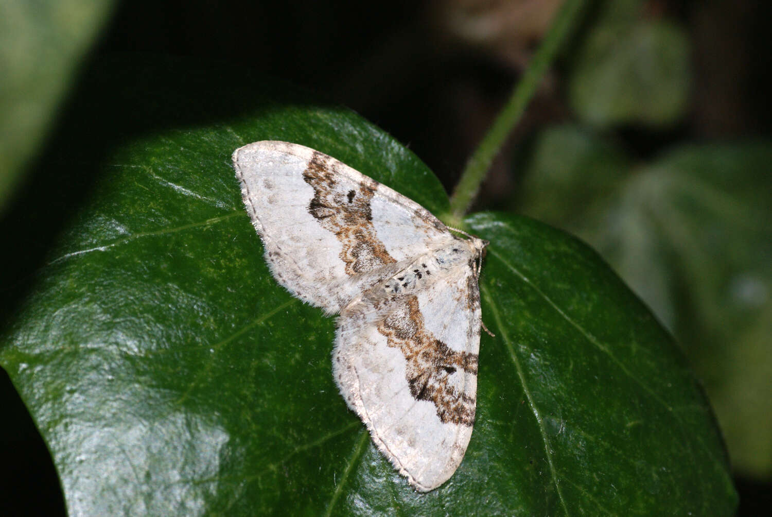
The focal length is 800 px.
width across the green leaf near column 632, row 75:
1.2 cm
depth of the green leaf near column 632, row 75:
7.7 cm
